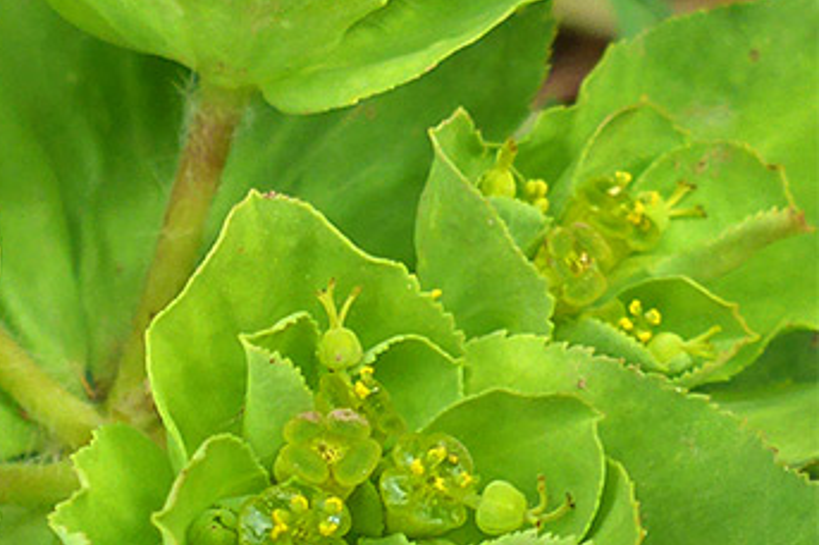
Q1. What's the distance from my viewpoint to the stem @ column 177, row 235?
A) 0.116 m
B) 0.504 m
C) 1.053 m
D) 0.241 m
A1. A) 0.116 m

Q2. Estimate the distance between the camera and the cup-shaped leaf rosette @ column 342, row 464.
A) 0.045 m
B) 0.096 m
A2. B) 0.096 m

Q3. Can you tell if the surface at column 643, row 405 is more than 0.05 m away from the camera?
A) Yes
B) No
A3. A) Yes

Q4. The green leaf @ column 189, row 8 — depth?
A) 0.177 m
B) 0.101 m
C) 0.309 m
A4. B) 0.101 m

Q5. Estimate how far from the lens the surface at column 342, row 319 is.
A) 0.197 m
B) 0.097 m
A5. B) 0.097 m

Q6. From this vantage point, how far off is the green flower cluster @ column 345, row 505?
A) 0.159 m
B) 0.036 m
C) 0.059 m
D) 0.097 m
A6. D) 0.097 m

